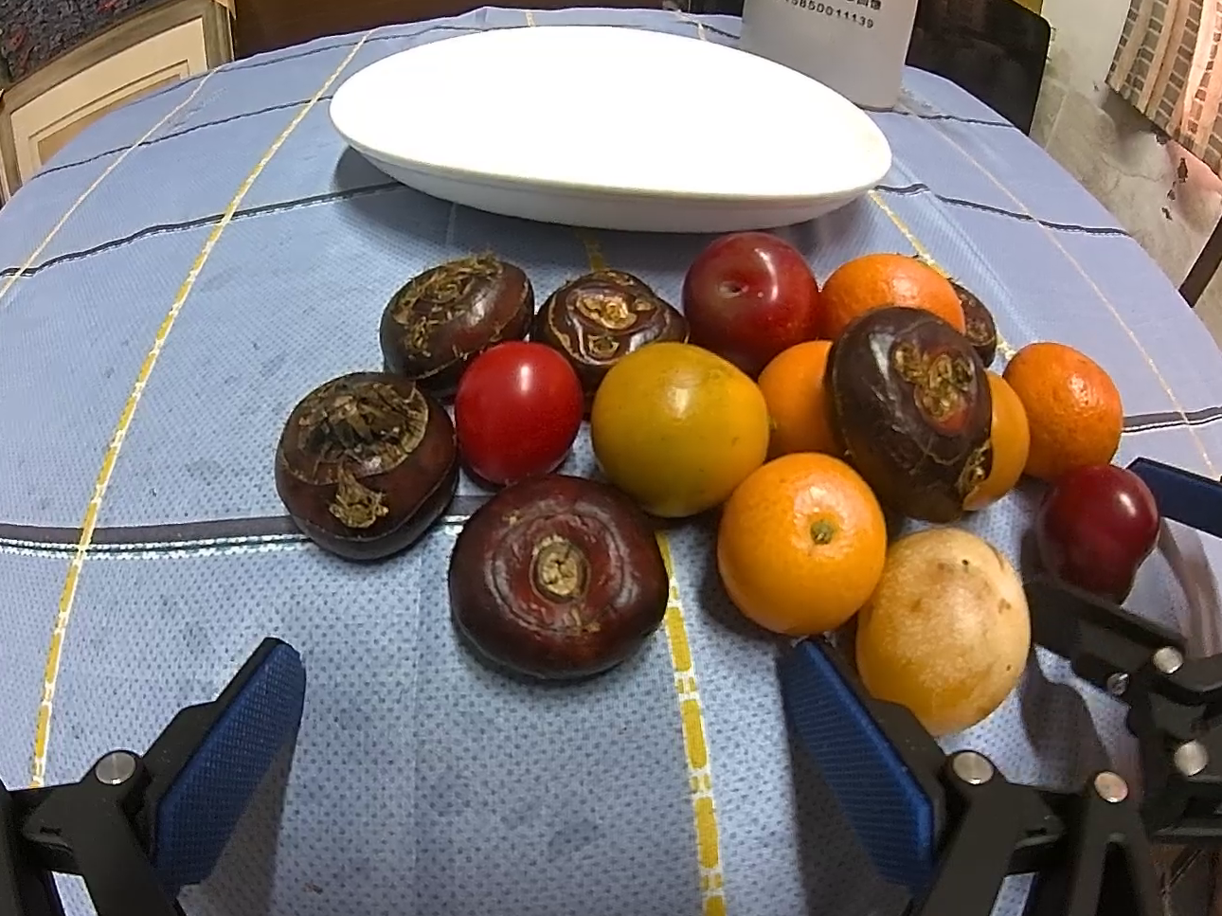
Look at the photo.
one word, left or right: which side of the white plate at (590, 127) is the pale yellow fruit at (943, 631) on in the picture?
right
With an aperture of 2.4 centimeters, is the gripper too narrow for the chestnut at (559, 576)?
yes
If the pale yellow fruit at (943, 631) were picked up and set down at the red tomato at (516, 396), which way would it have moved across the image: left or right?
left
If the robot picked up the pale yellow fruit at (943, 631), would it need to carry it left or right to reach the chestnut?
left
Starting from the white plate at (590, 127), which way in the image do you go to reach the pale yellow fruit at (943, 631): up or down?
down
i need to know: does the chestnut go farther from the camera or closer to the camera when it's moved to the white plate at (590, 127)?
farther
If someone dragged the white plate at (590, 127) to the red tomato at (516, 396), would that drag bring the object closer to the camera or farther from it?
closer
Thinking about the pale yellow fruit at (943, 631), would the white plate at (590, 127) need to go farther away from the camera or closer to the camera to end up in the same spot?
closer
